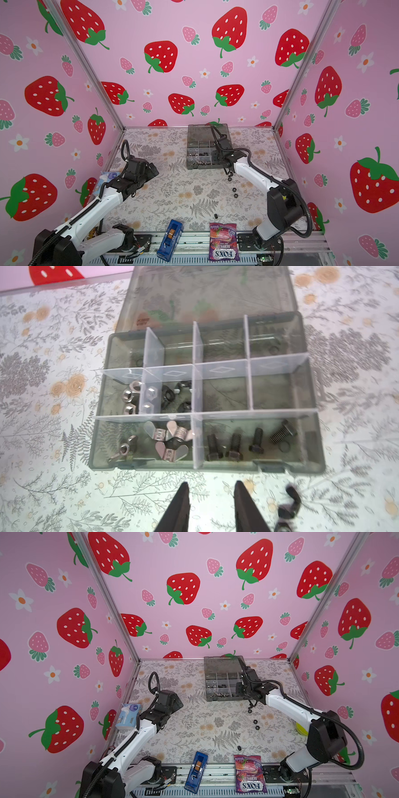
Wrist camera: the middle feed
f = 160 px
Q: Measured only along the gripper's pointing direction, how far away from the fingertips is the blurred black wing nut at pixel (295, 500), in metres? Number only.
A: 0.061
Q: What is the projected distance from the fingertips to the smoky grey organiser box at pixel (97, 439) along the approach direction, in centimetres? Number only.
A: 11.8
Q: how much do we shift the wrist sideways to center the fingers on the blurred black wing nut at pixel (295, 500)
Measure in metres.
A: 0.107 right
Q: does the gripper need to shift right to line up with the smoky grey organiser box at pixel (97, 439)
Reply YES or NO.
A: NO
